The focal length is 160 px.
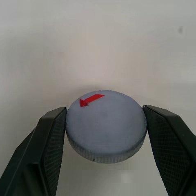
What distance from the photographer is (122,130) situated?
0.278 feet

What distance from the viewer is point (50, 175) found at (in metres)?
0.065

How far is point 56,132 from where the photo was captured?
0.073 meters

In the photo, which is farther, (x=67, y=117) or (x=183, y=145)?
(x=67, y=117)

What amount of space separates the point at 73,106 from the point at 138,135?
0.041 m

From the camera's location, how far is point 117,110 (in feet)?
0.306

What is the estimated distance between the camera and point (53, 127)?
7.1 centimetres

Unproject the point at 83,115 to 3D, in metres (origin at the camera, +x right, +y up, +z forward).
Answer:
(-0.008, -0.010, 0.092)

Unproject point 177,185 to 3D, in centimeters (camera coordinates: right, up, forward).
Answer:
(3.1, -3.5, 6.4)

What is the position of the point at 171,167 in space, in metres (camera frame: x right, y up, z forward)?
(0.031, -0.029, 0.068)

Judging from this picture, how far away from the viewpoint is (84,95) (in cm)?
10.5

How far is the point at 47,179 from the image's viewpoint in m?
0.061

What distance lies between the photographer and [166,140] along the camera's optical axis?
0.235 ft

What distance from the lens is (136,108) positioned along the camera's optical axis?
0.098 m

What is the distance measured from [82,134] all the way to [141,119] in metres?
0.035

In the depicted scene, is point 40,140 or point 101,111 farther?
point 101,111

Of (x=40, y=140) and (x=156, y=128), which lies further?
(x=156, y=128)

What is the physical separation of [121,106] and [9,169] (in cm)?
6.3

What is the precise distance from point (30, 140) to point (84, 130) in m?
0.029

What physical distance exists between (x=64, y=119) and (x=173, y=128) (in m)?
0.056
